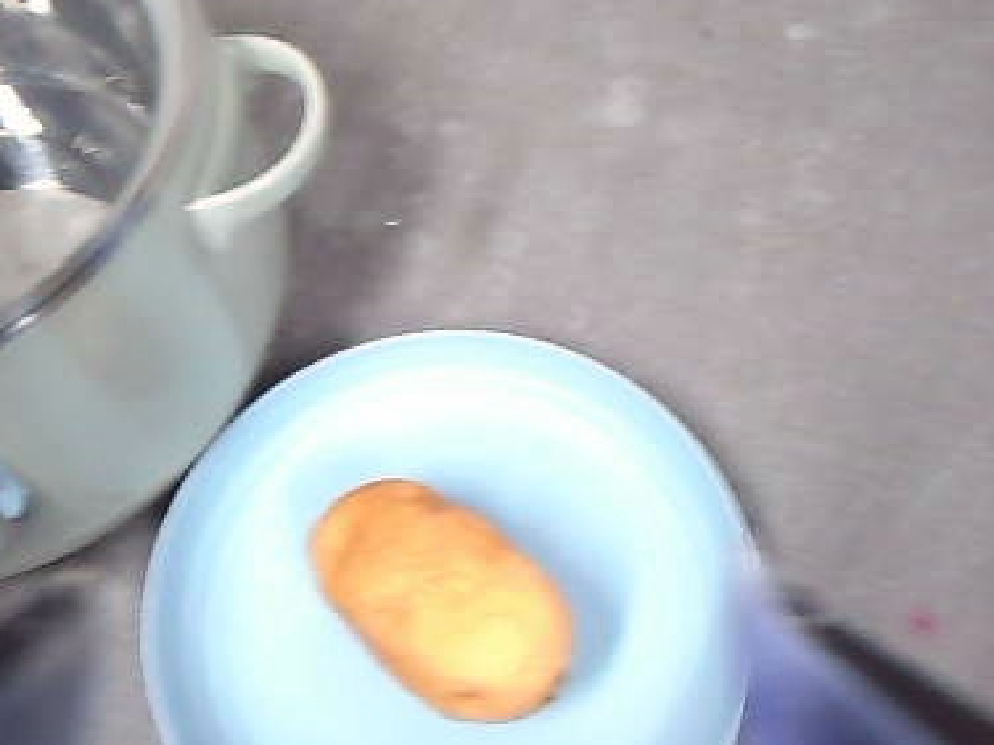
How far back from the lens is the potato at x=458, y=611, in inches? 13.8in.
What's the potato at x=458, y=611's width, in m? 0.053m.
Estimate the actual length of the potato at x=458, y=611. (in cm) 8.9cm.
